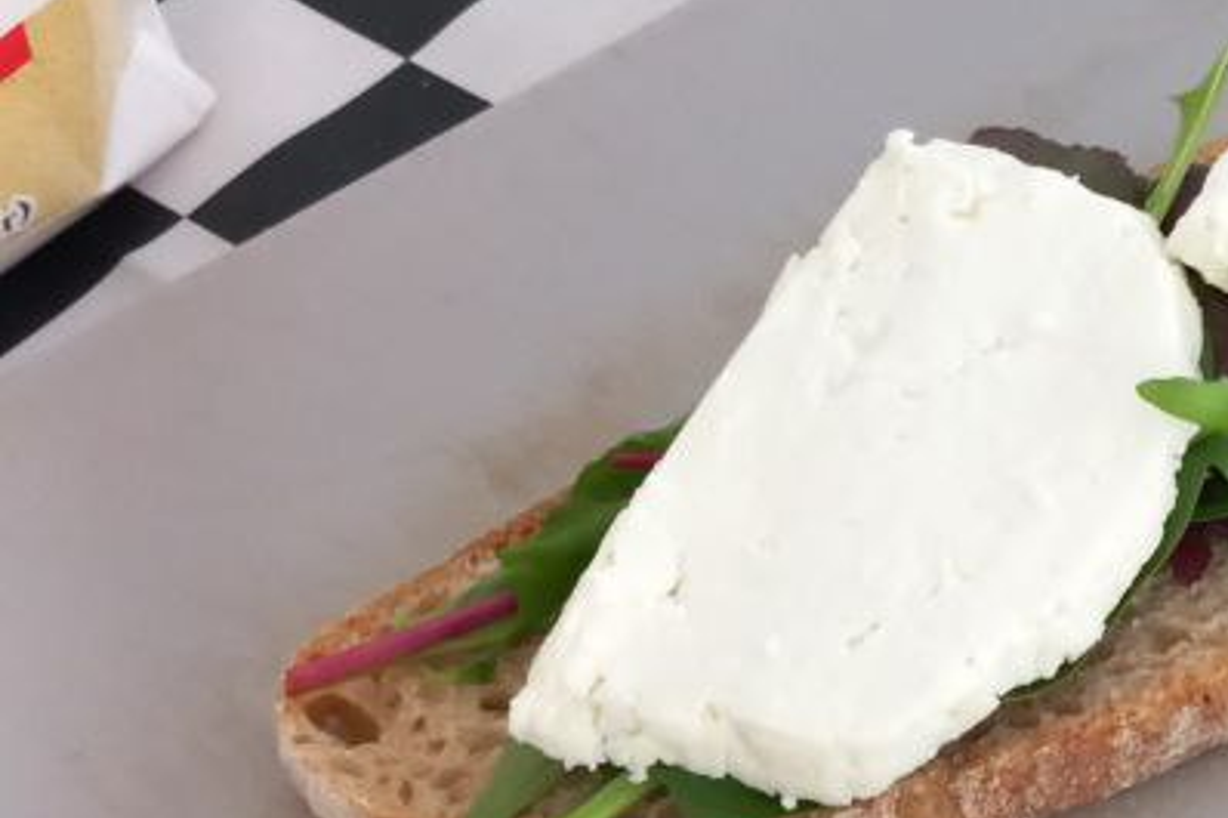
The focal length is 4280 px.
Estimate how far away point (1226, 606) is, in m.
0.62
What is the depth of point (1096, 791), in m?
0.61
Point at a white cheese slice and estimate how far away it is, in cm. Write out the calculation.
Pixel: (883, 489)
Endpoints: (630, 767), (1136, 214)
Size in the image = √((1136 - 630)² + (767 - 214)²) = 750 px
True size ≈ 10.5 cm
Distance from the camera = focal length · true size / size in the image = 4280 · 10.5 / 750 = 59.9 cm
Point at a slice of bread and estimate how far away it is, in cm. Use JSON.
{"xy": [1167, 643], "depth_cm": 61.5}
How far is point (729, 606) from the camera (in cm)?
59.5
